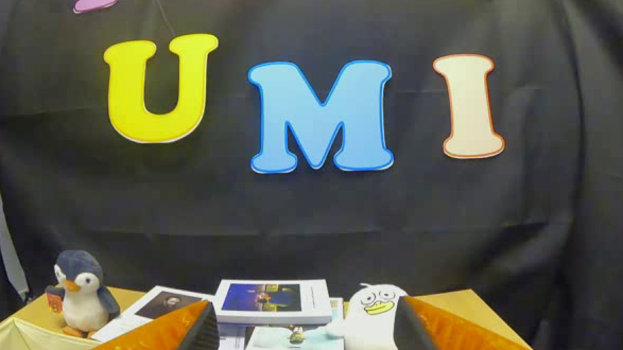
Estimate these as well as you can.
camera proximity pixel (286,177) vs the penguin plush located at (82,293):
the penguin plush located at (82,293)
the white plush duck located at (373,329) depth value:
0.528 meters
real distance the white plush duck located at (373,329) to the penguin plush located at (82,293):
0.558 meters
depth to pixel (62,36):
0.818 meters
pixel (86,130) depth from viewpoint:
0.861 meters
